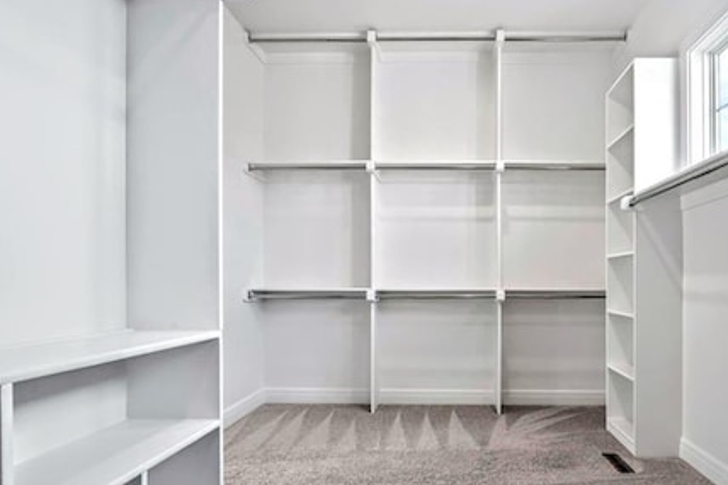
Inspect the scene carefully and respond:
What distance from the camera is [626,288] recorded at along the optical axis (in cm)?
294

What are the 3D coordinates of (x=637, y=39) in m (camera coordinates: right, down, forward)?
(1.68, -1.24, 3.23)

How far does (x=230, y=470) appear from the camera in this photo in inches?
101

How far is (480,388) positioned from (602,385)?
2.82ft

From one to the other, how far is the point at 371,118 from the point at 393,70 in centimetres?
44

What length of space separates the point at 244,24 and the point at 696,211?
2.93m

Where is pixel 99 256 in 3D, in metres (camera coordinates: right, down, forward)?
(-0.63, 0.04, 1.41)

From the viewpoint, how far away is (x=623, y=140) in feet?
9.64

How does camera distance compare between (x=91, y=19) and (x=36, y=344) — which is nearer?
(x=36, y=344)

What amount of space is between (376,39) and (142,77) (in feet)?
8.27

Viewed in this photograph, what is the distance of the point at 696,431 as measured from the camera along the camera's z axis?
7.57 ft

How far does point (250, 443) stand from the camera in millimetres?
2979

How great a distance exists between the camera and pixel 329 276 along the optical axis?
3.94 metres

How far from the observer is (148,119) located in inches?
56.6

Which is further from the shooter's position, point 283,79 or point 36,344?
point 283,79

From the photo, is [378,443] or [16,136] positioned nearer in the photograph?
[16,136]

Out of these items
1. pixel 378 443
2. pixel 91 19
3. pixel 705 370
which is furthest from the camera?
pixel 378 443

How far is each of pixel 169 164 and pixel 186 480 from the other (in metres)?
0.78

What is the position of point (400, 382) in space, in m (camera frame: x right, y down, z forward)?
(0.27, 0.99, 3.81)

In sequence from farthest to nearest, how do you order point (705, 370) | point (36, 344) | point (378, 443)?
point (378, 443) > point (705, 370) > point (36, 344)

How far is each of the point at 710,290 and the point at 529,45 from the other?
2119 mm

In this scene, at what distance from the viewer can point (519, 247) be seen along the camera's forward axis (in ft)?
12.2

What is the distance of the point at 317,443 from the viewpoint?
2.95 meters
